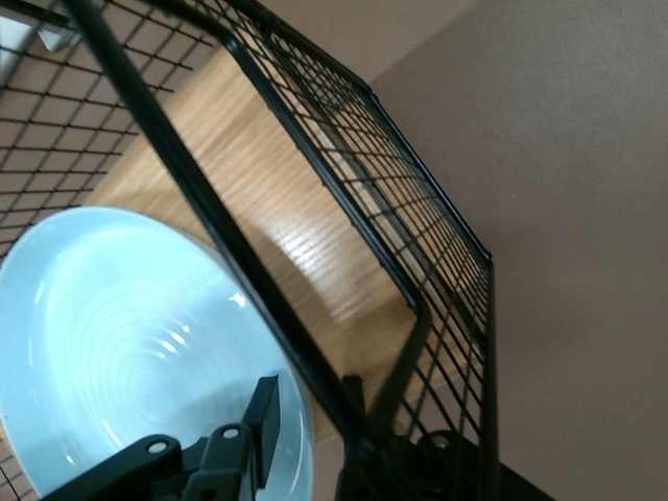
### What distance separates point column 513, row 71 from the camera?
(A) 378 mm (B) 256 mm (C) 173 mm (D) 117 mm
(B)

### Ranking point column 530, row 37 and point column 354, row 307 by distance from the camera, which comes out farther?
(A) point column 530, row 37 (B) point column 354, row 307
(A)

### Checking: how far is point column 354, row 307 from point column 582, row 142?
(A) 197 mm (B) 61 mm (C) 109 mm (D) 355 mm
(A)

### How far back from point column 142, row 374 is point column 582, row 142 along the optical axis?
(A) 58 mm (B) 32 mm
(A)

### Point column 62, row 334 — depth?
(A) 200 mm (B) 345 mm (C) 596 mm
(A)

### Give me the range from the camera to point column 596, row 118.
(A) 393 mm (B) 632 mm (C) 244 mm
(C)

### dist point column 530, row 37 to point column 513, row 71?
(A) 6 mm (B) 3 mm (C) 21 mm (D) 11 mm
(C)

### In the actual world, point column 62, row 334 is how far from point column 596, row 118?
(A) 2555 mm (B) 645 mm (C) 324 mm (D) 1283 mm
(C)

